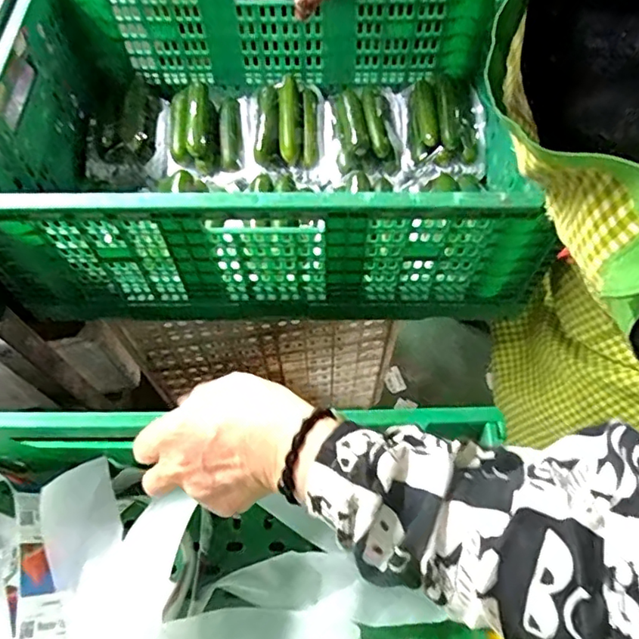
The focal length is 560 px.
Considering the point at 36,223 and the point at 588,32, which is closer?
the point at 588,32

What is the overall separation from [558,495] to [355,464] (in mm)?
105

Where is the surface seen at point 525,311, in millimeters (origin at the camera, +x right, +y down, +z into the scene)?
(269, -11, 725)

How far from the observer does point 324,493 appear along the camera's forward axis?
0.316m

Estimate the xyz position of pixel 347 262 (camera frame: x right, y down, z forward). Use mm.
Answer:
(30, -61, 596)

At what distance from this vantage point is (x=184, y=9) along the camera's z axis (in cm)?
71.7

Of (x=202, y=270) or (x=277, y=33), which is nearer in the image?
(x=202, y=270)

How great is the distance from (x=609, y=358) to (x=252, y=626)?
1.413 feet

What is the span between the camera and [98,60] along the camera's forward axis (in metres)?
0.780

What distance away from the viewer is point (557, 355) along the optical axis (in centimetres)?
64.1

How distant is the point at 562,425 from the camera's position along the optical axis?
616 millimetres

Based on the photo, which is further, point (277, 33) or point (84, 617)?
point (277, 33)

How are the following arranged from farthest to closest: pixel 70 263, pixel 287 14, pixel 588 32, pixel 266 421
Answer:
pixel 287 14
pixel 70 263
pixel 266 421
pixel 588 32

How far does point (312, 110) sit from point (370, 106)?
0.080 m

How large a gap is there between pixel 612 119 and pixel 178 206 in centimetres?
36.5

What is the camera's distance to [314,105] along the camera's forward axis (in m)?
0.773

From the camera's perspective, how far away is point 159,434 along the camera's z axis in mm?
370

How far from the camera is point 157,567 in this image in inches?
17.80

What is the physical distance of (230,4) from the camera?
2.369 ft

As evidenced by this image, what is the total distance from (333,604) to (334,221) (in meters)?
0.360

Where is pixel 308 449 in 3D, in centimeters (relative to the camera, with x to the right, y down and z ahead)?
(-0.6, 7.6, 32.7)

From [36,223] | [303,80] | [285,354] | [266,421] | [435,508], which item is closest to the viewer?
[435,508]

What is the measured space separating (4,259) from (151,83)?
381 mm
